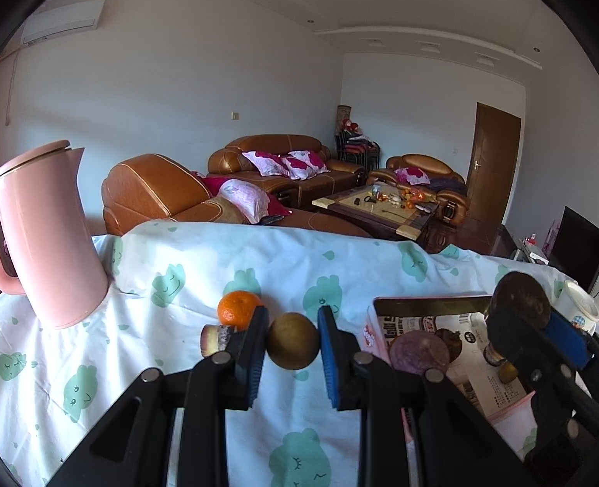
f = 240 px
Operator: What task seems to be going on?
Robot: Picking up a round item
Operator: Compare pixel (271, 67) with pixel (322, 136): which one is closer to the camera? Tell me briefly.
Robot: Pixel (271, 67) is closer to the camera.
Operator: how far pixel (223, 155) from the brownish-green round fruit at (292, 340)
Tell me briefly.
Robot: It comes to 2.57 m.
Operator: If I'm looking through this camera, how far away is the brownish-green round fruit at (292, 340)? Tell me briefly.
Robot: It's 0.10 m away.
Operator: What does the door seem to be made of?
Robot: Brown wood
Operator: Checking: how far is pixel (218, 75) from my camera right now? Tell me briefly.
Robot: Roughly 2.06 m from the viewpoint.
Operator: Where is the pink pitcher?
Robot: The pink pitcher is on the table covered with a patterned cloth.
